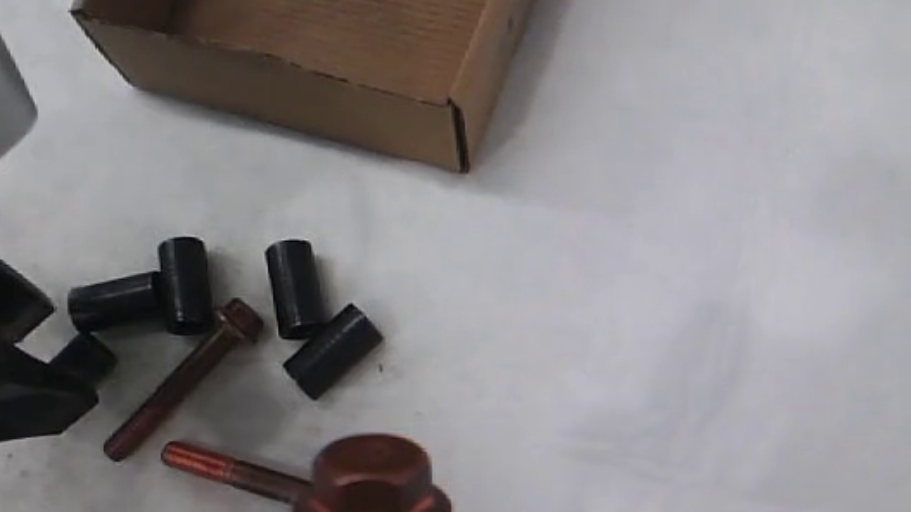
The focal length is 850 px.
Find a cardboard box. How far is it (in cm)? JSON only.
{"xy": [273, 87], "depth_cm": 30.8}
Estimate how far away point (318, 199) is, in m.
0.33
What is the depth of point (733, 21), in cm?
32.1
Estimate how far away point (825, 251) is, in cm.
29.4
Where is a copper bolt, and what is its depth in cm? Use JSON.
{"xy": [374, 492], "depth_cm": 9.7}
